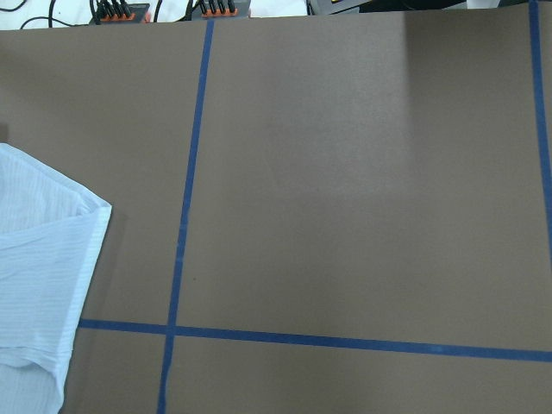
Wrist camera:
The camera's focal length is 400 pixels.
camera to point (x=495, y=378) distance pls
Reply in plain English. I'd say 38.5 cm.
camera to point (x=423, y=203) distance pls
Reply in plain English. I'd say 43.8 cm.
camera to point (x=523, y=248) distance pls
Reply in plain English. I'd say 41.1 cm.
camera to point (x=334, y=285) distance pls
Reply in plain English. I'd say 42.9 cm.
camera to point (x=94, y=399) distance pls
Reply in plain English. I'd say 43.2 cm.
camera to point (x=181, y=249) distance pls
Reply in plain English. I'd say 46.3 cm.
Please tell me the depth of point (x=60, y=221) as seen from the camera. Reply in plain English. I'd estimate 49.4 cm.
Distance of point (x=334, y=285) relative to point (x=523, y=248)? Reply in plain English. Roughly 19.9 cm.
